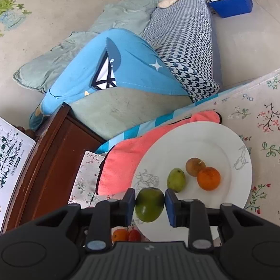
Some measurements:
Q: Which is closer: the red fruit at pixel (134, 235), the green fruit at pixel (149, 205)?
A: green fruit
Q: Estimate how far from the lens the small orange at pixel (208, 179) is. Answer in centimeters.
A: 21.1
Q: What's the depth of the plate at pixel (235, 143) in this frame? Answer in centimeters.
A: 22.6
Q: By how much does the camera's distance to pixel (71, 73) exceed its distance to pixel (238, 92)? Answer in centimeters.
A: 10.4
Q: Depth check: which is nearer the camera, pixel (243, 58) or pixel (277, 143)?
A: pixel (277, 143)
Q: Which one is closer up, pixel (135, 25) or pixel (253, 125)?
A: pixel (253, 125)
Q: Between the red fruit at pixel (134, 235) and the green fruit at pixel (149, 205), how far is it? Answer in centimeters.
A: 16.8
